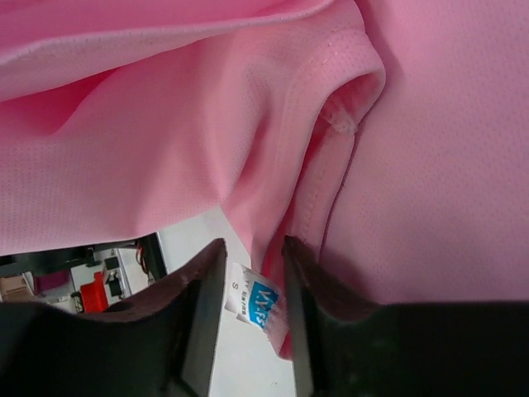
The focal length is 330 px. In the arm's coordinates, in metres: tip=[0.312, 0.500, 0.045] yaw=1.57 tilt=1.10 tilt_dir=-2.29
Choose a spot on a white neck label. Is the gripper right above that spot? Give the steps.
White neck label: pixel (258, 308)
Spot straight below the gripper: (254, 243)
Error right in the picture ≈ 0.011 m
Error up in the picture ≈ -0.026 m
Picture right, in the arm's axes = (cos(yaw), sin(yaw)) = (cos(1.57), sin(1.57)) = (0.001, 1.000)
Picture up, in the arm's axes = (-sin(yaw), cos(yaw)) = (-1.000, 0.001)
Move = error right · picture right + error up · picture up = 0.011 · (0.001, 1.000) + (-0.026) · (-1.000, 0.001) = (0.026, 0.011) m
Goal = tip + move = (0.312, 0.500) + (0.026, 0.011) = (0.338, 0.511) m
Distance to move = √(0.026² + 0.011²) = 0.028 m
Lined up (within 0.02 m)? 0.028 ≥ 0.02, so no
